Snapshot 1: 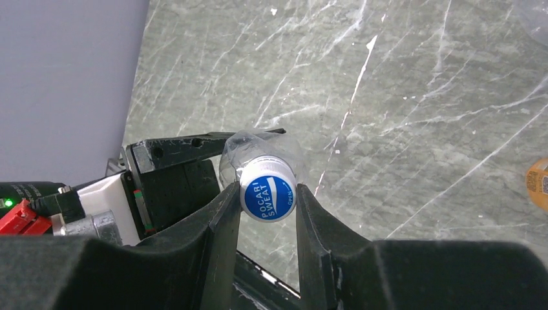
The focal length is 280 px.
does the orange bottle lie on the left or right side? Right
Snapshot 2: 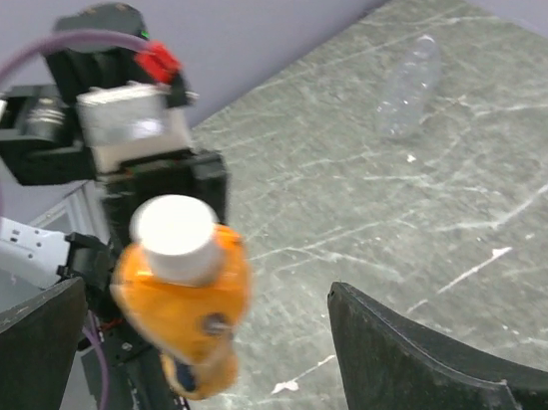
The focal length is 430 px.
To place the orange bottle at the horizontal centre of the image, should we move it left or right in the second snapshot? Right
